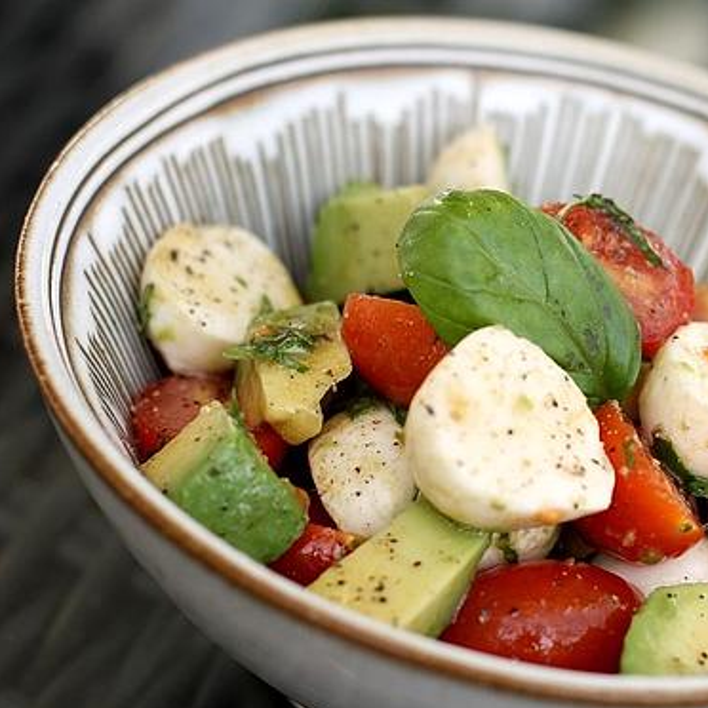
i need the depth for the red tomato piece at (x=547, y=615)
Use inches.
11.6 in
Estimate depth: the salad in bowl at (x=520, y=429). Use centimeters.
29.3 cm
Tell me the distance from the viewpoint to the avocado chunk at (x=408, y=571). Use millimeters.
286 mm
